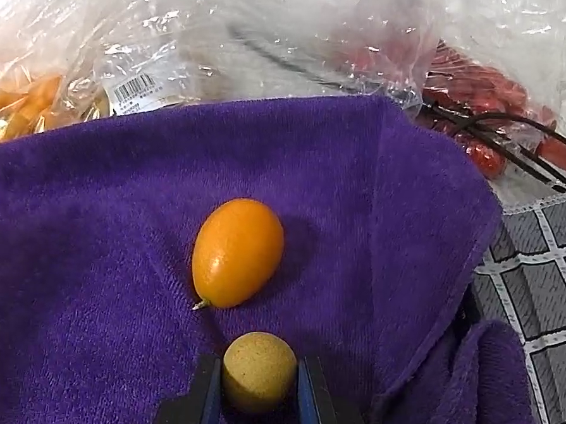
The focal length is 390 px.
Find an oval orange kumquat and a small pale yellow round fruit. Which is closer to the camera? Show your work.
Oval orange kumquat: pixel (238, 261), depth ≈ 13.5 cm
Small pale yellow round fruit: pixel (258, 372), depth ≈ 11.2 cm
Depths: 11.2 < 13.5
Closer to the camera: small pale yellow round fruit
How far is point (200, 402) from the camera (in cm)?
9.3
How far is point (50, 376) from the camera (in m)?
0.137
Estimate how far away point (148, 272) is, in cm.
16.2
